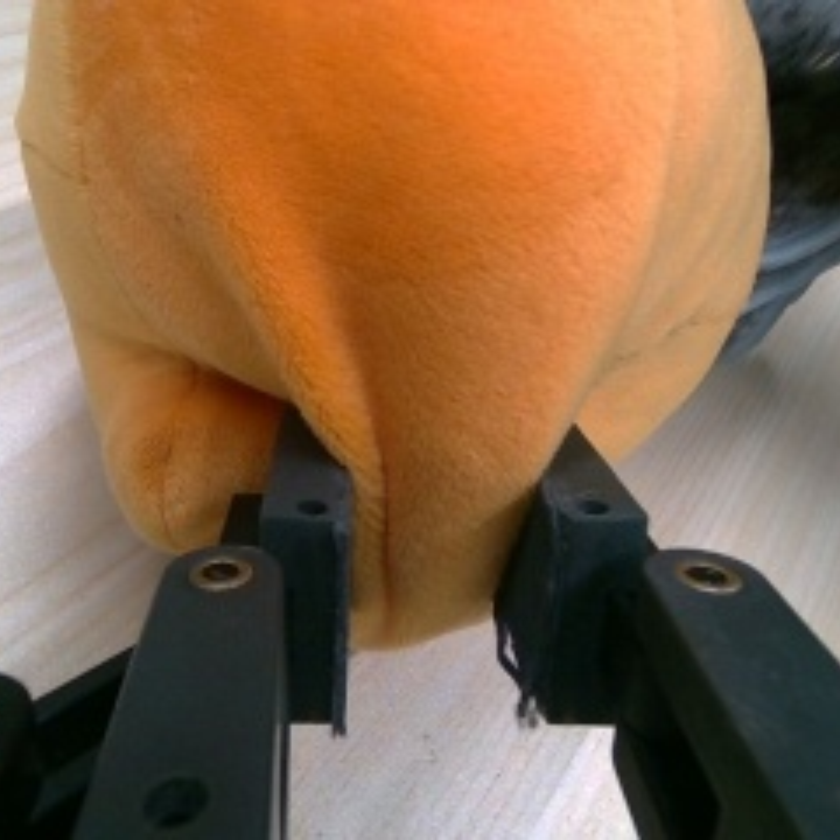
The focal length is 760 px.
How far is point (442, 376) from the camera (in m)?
0.08
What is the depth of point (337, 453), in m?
0.09
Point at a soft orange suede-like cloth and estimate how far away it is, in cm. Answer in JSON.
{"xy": [400, 204], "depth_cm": 7.2}
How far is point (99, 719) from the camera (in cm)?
6.6
